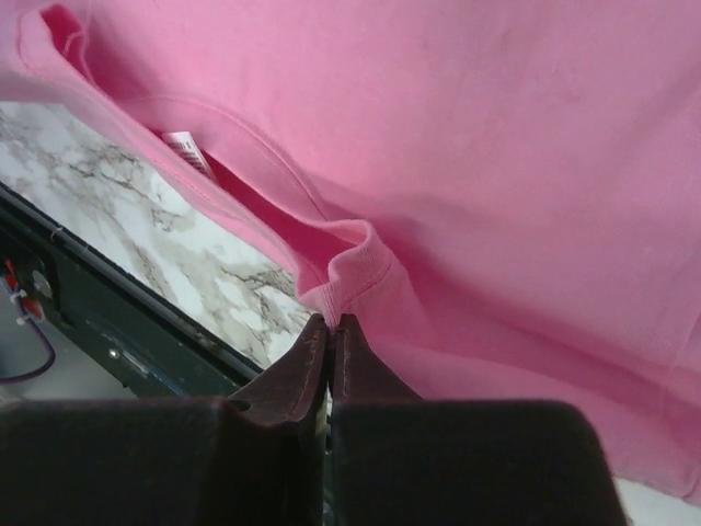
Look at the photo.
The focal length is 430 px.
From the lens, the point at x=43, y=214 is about 36.6 centimetres away.
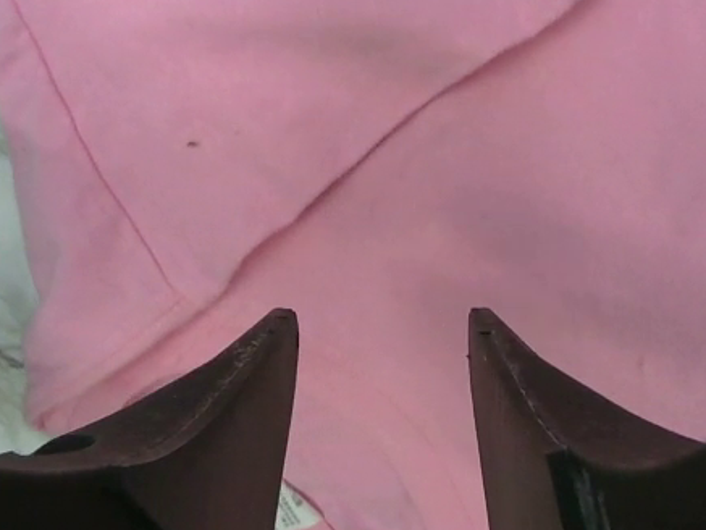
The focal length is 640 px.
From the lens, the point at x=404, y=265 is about 20.5 centimetres away.
